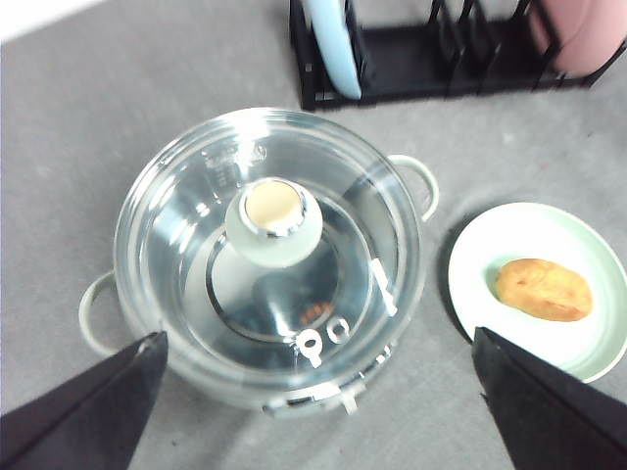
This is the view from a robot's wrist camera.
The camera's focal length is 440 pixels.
Estimate how far from the lens pixel [380, 345] is. Measure in centimeters.
It's about 34.1 centimeters away.

I want to know how far pixel [204, 37] is from the camera. Measure in centimeters.
The depth is 60.8 centimeters.

At what distance from the camera does pixel [195, 129] appear? Measure in centimeters.
It's about 38.1 centimeters away.

What depth would a depth sensor at the camera report for pixel [510, 406]? Measure in centimeters.
Pixel [510, 406] sits about 10.4 centimeters away.

